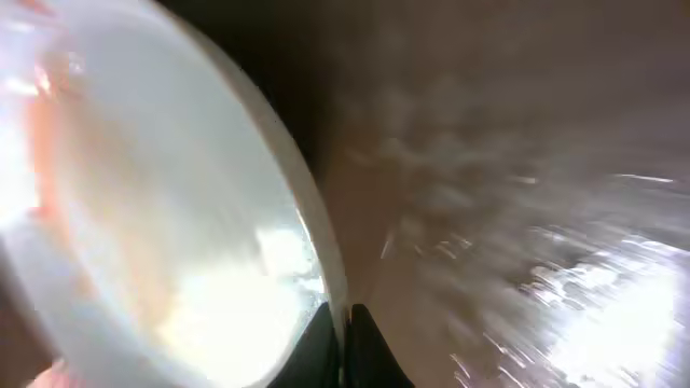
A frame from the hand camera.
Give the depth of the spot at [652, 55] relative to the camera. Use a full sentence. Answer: The spot at [652, 55] is at a depth of 3.7 in.
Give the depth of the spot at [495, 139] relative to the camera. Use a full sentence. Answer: The spot at [495, 139] is at a depth of 4.4 in.
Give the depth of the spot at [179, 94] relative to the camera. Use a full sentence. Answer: The spot at [179, 94] is at a depth of 4.8 in.
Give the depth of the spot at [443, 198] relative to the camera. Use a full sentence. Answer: The spot at [443, 198] is at a depth of 4.8 in.
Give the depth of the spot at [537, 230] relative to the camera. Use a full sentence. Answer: The spot at [537, 230] is at a depth of 4.6 in.
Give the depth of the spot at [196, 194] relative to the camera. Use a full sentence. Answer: The spot at [196, 194] is at a depth of 5.1 in.
